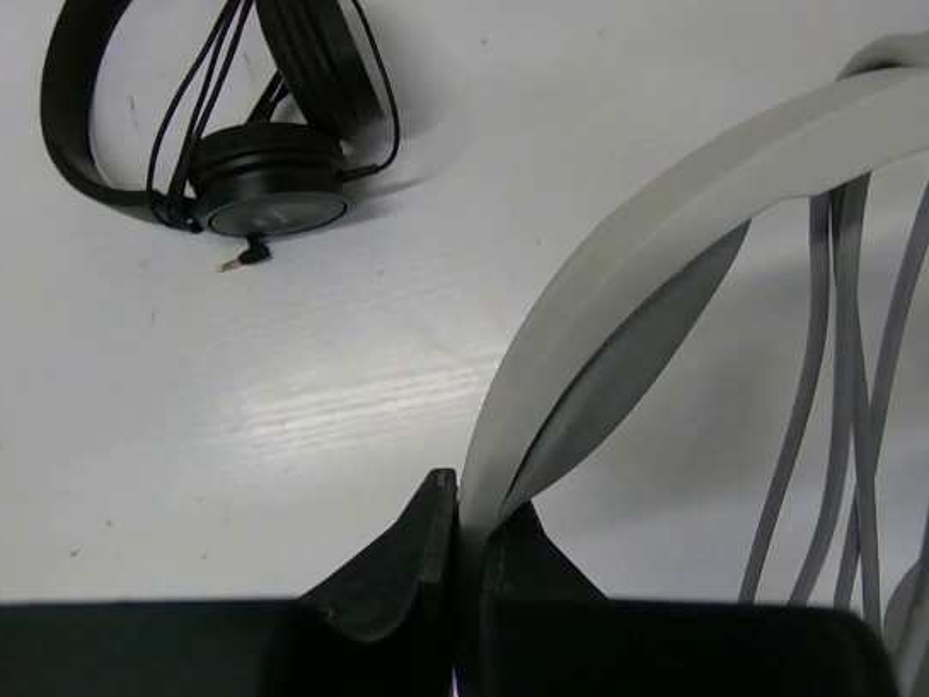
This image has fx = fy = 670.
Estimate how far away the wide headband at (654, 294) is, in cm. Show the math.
Physical span ≈ 8.3 cm
Opposite edges: (462, 479), (888, 72)
Apparent span = √((888 - 462)² + (479 - 72)²) = 589 px
Depth = focal length × physical span / apparent span = 670 × 8.3 / 589 = 9.4 cm
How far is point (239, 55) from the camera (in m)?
0.33
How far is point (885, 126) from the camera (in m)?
0.08
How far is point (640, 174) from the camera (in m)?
0.32
